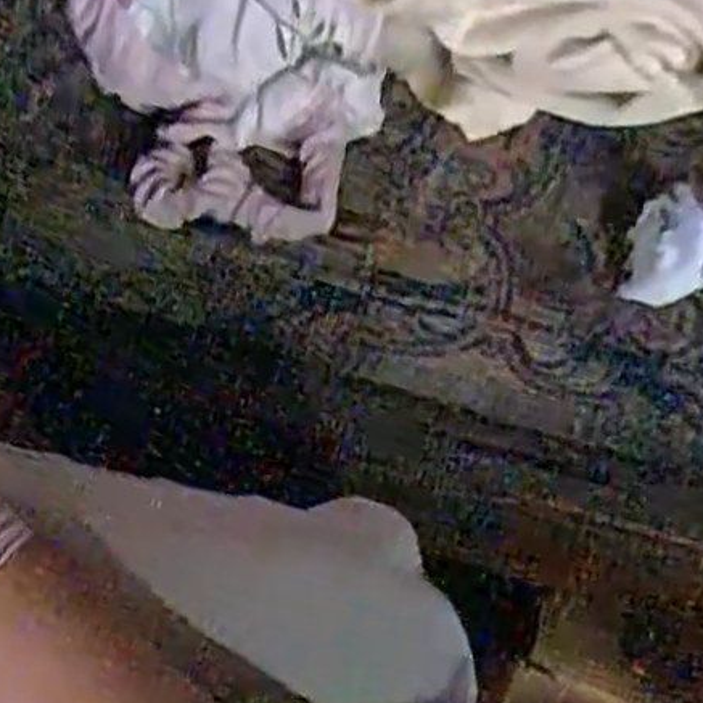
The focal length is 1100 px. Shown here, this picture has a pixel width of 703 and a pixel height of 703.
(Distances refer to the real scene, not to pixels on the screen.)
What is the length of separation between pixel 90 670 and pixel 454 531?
30.1 centimetres

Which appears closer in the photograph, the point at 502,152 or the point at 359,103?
the point at 359,103

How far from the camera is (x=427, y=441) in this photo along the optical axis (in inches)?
22.55

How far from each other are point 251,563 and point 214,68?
25.2 cm

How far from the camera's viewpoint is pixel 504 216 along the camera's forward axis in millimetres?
574

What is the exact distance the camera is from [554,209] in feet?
1.895

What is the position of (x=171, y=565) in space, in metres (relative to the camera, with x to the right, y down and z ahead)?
(-0.060, 0.071, 0.358)

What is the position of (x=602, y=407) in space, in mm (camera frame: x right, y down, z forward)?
(124, 28, 551)

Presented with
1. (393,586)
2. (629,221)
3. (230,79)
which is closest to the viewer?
(393,586)

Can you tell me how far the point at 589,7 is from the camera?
1.754 ft

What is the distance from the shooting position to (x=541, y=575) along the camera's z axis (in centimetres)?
60.7

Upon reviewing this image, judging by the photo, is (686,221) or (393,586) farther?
(686,221)

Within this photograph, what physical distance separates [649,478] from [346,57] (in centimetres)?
25.3

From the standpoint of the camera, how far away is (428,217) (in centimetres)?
56.9

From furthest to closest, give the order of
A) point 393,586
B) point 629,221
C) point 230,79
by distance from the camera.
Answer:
point 629,221
point 230,79
point 393,586

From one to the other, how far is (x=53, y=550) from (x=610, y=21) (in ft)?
1.194

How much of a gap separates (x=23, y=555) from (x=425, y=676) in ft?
0.453

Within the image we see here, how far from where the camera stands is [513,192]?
1.911 feet

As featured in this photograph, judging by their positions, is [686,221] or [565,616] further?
[565,616]

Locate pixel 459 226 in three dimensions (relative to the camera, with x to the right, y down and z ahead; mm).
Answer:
(54, -63, 569)

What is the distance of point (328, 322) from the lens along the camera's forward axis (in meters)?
0.563

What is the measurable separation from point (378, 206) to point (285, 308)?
0.228 feet

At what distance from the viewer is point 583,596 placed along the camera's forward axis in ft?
1.997
